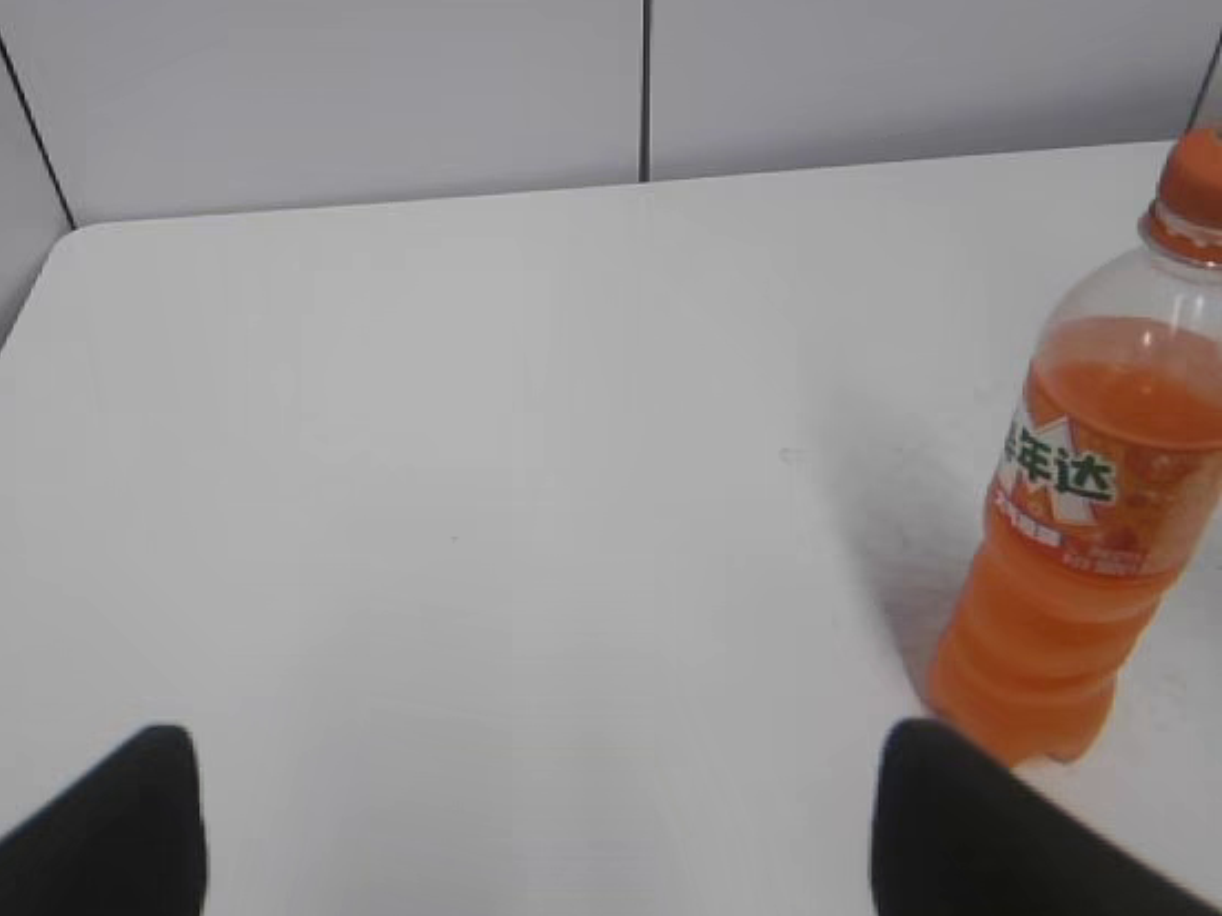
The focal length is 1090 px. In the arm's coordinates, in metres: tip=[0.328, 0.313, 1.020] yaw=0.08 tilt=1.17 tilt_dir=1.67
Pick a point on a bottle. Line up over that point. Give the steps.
Bottle: at (1092, 542)
Spot straight below the gripper: below the image
Gap right in the image ~ 0.167 m
Gap up in the image ~ 0.169 m
Image right, in the arm's axes = (cos(yaw), sin(yaw)) = (cos(0.08), sin(0.08)) = (0.997, 0.080)
Image up, in the arm's axes = (-sin(yaw), cos(yaw)) = (-0.080, 0.997)
Move = gap right * image right + gap up * image up = 0.167 * (0.997, 0.080) + 0.169 * (-0.080, 0.997) = (0.153, 0.182) m
Goal = tip + move = (0.328, 0.313) + (0.153, 0.182) = (0.481, 0.495) m
Length of the move = sqrt(0.153**2 + 0.182**2) = 0.238 m
Lined up already (within 0.02 m)? 0.238 >= 0.02, so no
